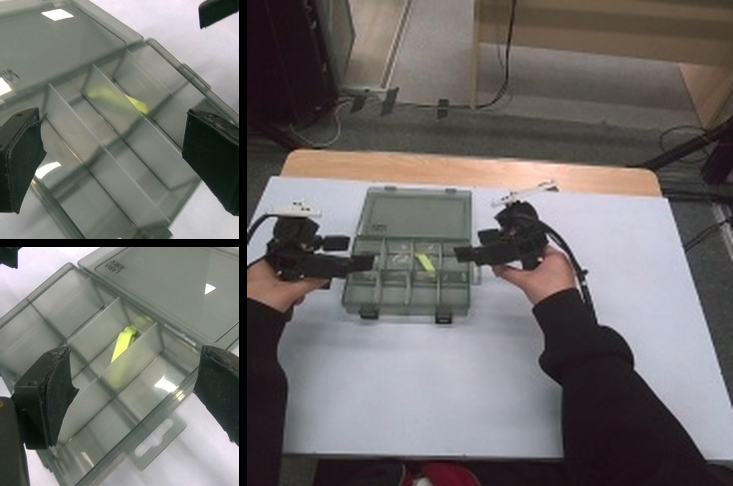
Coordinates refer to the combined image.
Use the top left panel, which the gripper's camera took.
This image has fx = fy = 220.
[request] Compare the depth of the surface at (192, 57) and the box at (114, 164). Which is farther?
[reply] surface at (192, 57)
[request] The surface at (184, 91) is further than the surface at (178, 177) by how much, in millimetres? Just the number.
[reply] 67
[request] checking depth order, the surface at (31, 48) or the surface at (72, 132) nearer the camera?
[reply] surface at (72, 132)
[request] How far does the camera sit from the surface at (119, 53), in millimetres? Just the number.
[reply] 220
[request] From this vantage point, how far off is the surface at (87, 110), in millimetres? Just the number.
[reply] 214
